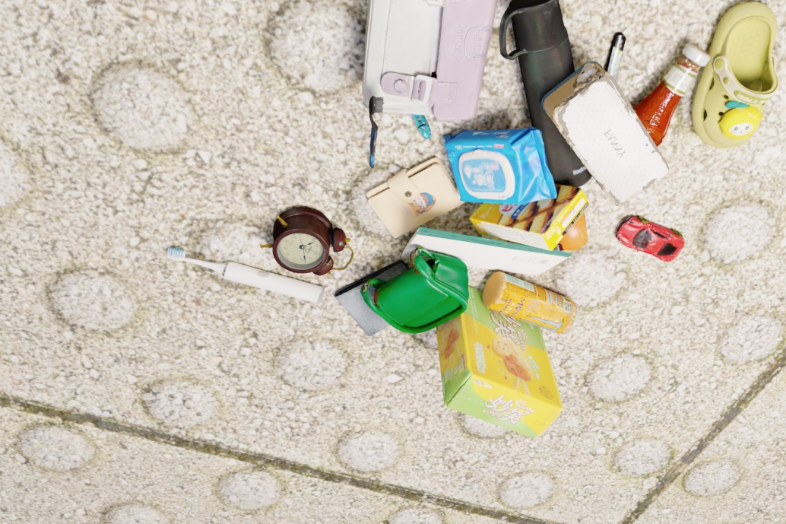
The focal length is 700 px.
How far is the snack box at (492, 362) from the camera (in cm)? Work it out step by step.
Endpoints: (475, 288), (475, 417)
True span: about 18.8 cm
Span in the image = 417 - 288 = 129 px
Distance from the camera = focal length * true span / span in the image = 700 * 18.8 / 129 = 102.0 cm
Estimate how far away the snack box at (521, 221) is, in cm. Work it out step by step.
Endpoints: (469, 217), (583, 217)
True span: about 14.8 cm
Span in the image = 583 - 469 = 114 px
Distance from the camera = focal length * true span / span in the image = 700 * 14.8 / 114 = 90.9 cm
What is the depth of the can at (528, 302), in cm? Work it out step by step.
Endpoints: (483, 287), (574, 319)
True span: about 14.6 cm
Span in the image = sqrt((574 - 483)^2 + (319 - 287)^2) = 96 px
Distance from the camera = focal length * true span / span in the image = 700 * 14.6 / 96 = 106.5 cm
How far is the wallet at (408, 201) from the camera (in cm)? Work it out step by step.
Endpoints: (376, 215), (450, 177)
True span: about 11.4 cm
Span in the image = sqrt((450 - 376)^2 + (215 - 177)^2) = 83 px
Distance from the camera = focal length * true span / span in the image = 700 * 11.4 / 83 = 96.1 cm
